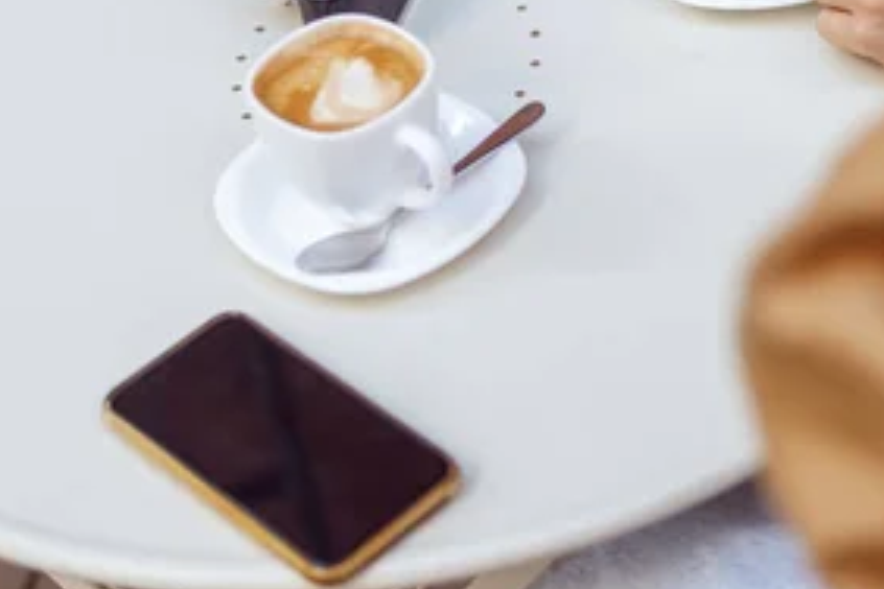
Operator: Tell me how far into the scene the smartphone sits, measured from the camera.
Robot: 1.2 metres
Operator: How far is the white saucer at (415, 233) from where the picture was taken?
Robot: 1.3 metres
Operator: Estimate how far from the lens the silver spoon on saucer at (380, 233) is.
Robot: 1.3 metres
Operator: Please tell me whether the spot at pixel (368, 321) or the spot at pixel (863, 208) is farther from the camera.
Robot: The spot at pixel (368, 321)
